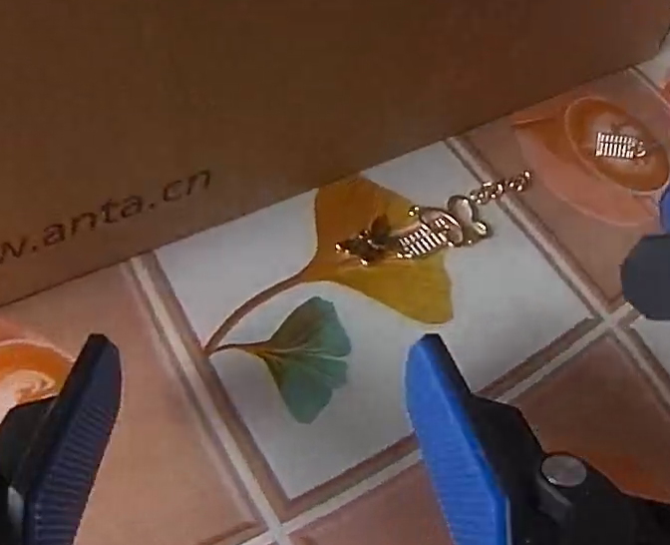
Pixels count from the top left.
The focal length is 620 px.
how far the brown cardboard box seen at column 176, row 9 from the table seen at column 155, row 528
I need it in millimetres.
It comes to 102 millimetres.
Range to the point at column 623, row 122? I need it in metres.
Around 0.20 metres.
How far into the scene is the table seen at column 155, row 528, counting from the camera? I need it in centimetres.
It's roughly 12 centimetres from the lens.
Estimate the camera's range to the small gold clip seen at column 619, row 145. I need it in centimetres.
I'd say 19 centimetres.
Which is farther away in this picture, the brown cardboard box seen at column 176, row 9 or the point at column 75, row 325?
The point at column 75, row 325.
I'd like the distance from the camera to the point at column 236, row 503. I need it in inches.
Around 5 inches.
